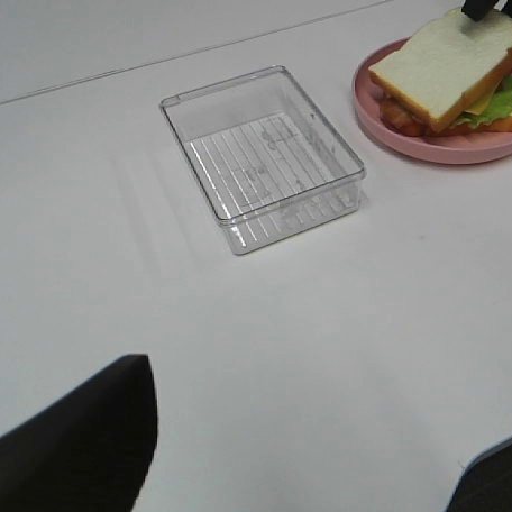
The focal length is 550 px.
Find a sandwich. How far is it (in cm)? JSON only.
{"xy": [448, 83], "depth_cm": 52.2}
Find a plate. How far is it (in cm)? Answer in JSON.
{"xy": [478, 146], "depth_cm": 54.4}
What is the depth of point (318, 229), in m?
0.489
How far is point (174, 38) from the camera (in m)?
0.718
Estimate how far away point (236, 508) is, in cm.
33.9
